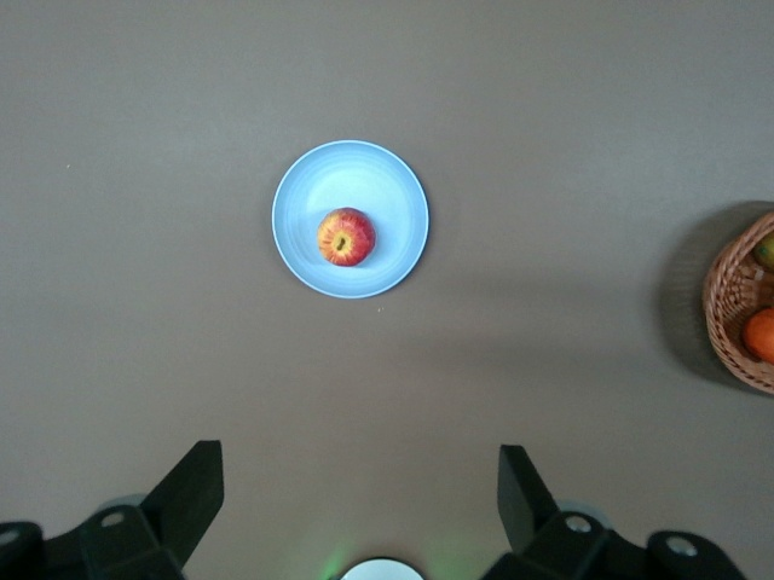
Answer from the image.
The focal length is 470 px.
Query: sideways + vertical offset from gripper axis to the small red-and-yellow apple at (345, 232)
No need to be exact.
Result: left: 4 cm; up: 10 cm
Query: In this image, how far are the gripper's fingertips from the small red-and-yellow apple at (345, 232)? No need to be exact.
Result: 42 cm
